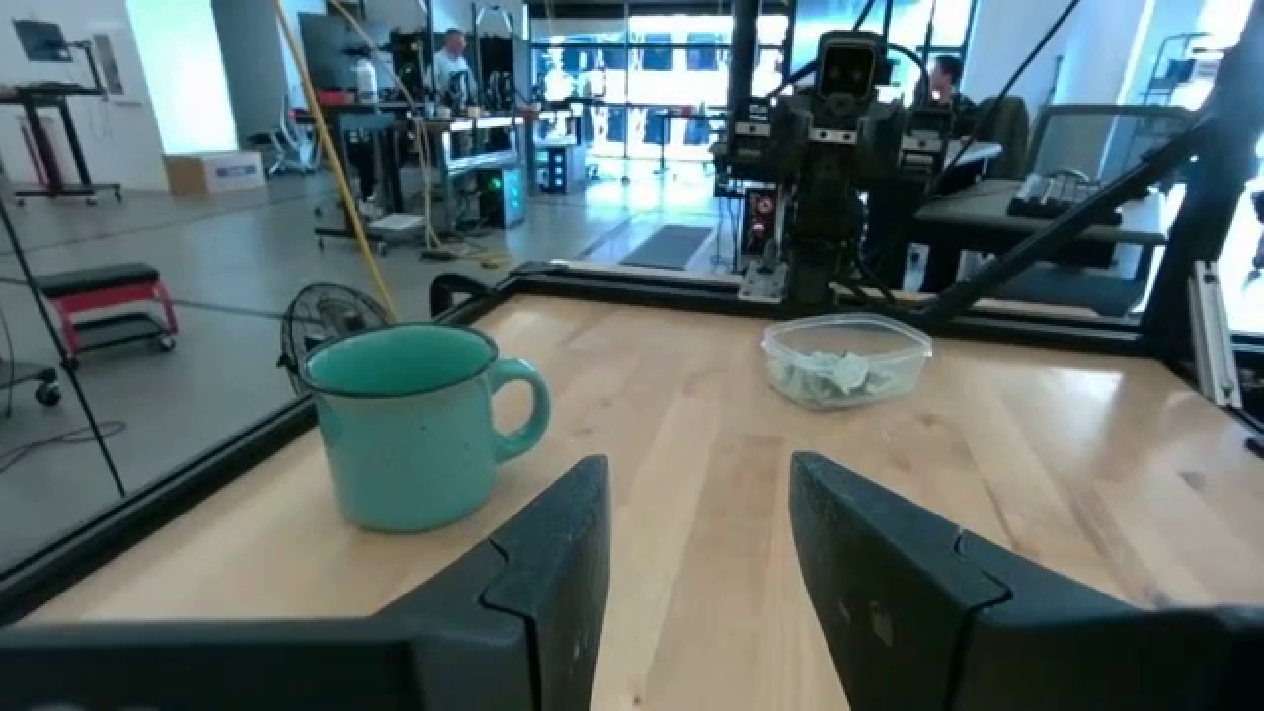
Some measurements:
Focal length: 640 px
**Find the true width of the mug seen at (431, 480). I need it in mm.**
Close to 137 mm.

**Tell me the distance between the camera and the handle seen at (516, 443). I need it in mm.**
It's roughly 427 mm from the lens.

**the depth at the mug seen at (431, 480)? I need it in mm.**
That's 365 mm.

